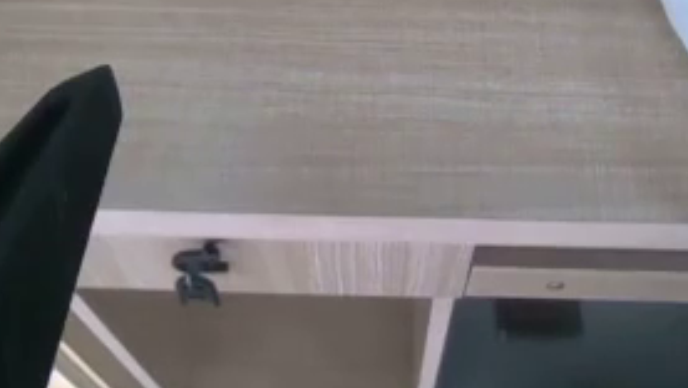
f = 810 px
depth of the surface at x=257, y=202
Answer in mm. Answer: Approximately 422 mm
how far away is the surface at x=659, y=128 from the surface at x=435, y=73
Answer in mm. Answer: Approximately 124 mm
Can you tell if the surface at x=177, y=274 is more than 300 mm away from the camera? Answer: Yes
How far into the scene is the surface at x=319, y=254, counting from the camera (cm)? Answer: Approximately 49.0 cm
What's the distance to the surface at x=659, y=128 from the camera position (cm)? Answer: Approximately 44.1 cm
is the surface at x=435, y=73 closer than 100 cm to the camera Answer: Yes
